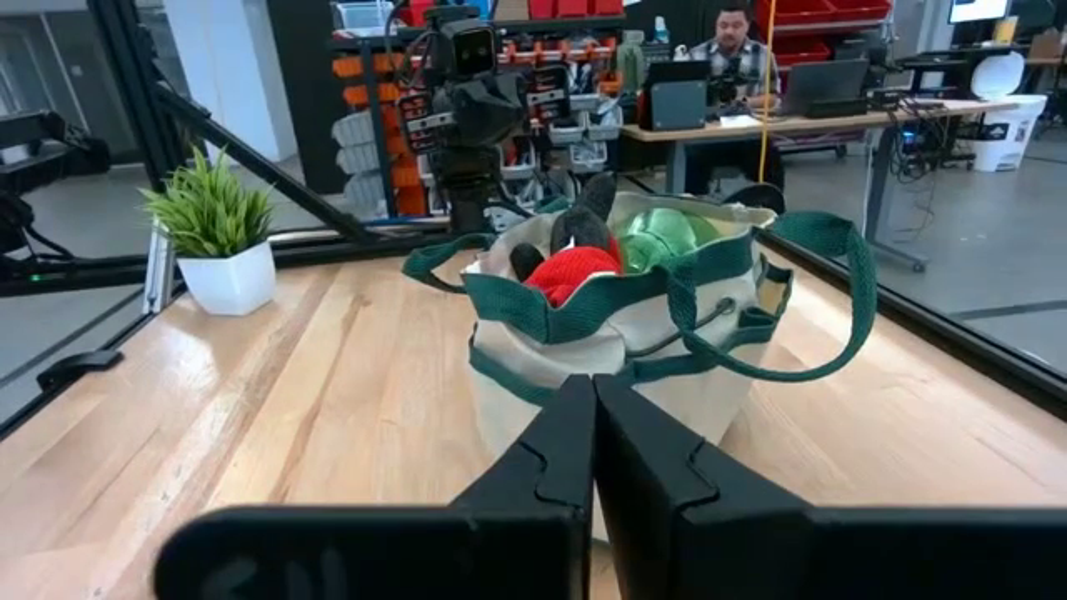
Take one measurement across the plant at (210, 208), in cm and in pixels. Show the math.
Actual size ≈ 9.6 cm
Edge pixels: (179, 168), (242, 248)
Apparent size = √((242 − 179)² + (248 − 168)²) = 102 px
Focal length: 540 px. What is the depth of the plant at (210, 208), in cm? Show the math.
Distance = focal length × actual size ÷ apparent size = 540 × 9.6 ÷ 102 = 50.8 cm
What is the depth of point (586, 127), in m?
2.33
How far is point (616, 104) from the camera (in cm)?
236.7
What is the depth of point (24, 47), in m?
4.50
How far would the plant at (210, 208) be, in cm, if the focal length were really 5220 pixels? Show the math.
Distance = focal length × actual size ÷ apparent size = 5220 × 9.6 ÷ 102 = 491.3 cm
